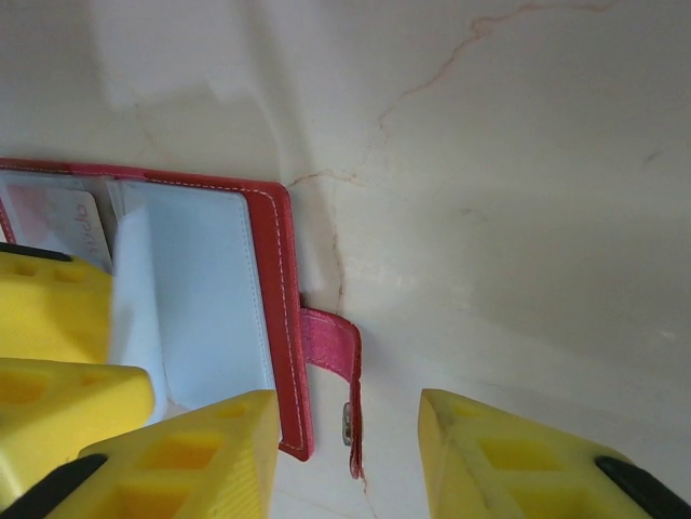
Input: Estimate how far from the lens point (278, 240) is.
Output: The photo places point (278, 240) at a depth of 12.3 centimeters.
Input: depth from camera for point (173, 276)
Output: Point (173, 276) has a depth from the camera of 14.3 centimeters.
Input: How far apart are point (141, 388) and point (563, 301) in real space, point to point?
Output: The distance from point (141, 388) to point (563, 301) is 10.7 centimeters.
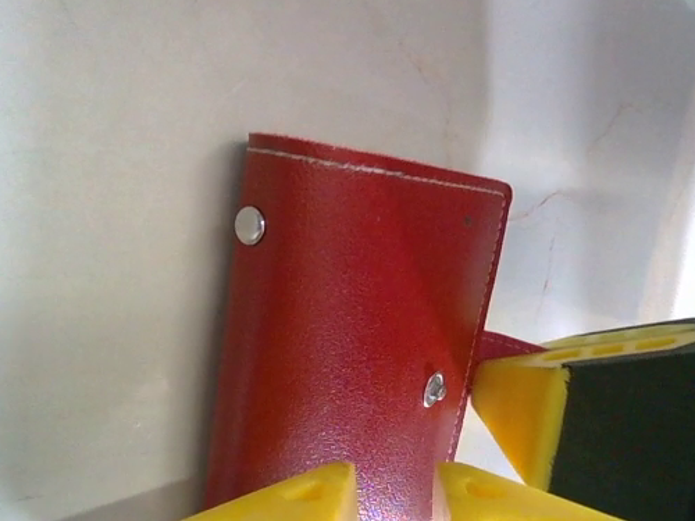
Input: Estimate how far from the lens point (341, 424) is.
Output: The photo places point (341, 424) at a depth of 11.3 centimeters.
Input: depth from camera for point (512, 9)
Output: Point (512, 9) has a depth from the camera of 14.8 centimeters.
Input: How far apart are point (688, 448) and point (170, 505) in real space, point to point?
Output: The distance from point (688, 448) to point (170, 505) is 11.2 centimeters.
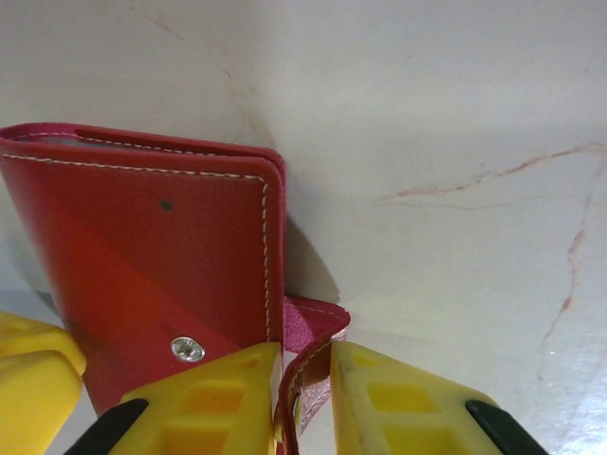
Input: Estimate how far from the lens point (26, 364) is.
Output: The photo places point (26, 364) at a depth of 8.6 centimeters.
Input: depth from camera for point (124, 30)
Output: Point (124, 30) has a depth from the camera of 8.1 centimeters.
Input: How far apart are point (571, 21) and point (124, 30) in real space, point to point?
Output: The distance from point (571, 21) to point (124, 30) is 8.6 centimeters.
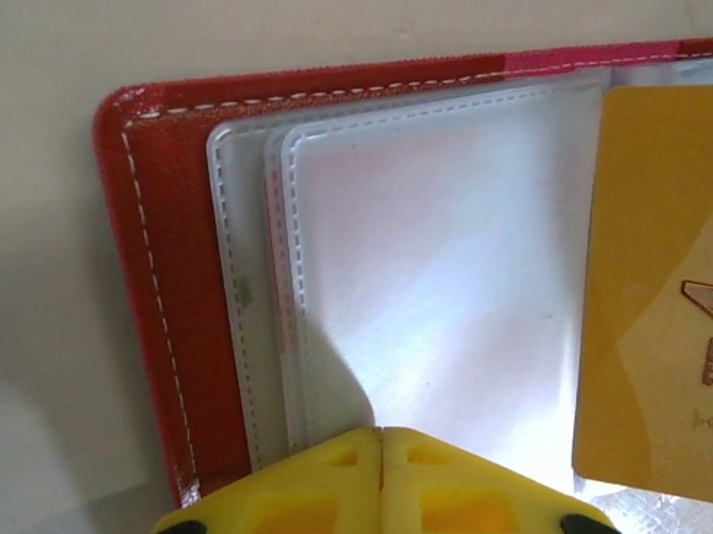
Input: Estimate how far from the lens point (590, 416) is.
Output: The photo places point (590, 416) at a depth of 11.7 centimeters.
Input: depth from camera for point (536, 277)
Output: Point (536, 277) has a depth from the camera of 10.0 centimeters.
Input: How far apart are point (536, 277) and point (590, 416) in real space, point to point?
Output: The distance from point (536, 277) to point (590, 416) is 3.7 centimeters.
